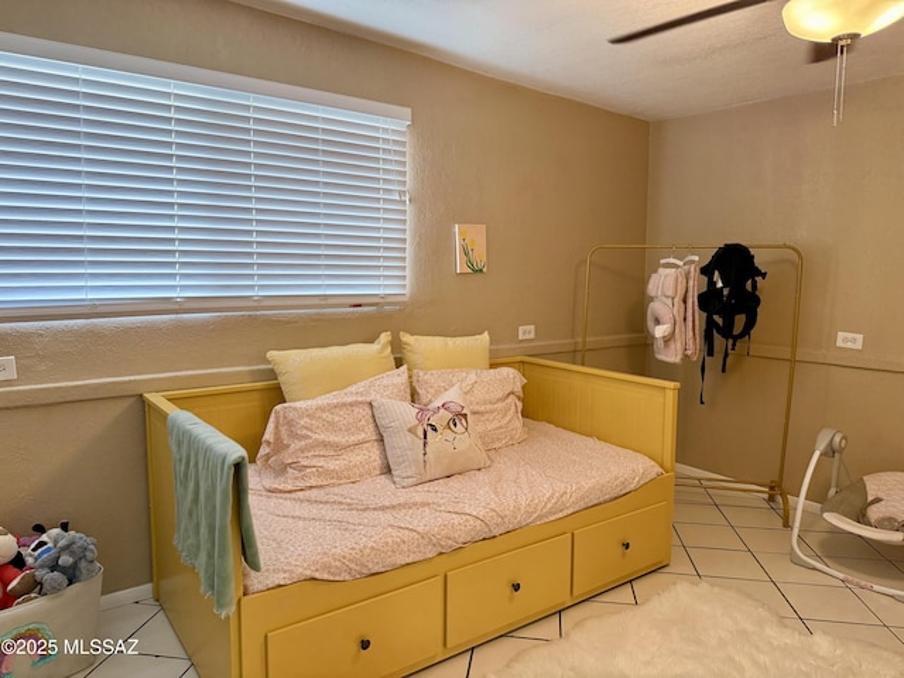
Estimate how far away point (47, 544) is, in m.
2.096
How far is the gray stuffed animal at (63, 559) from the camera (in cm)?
204.1
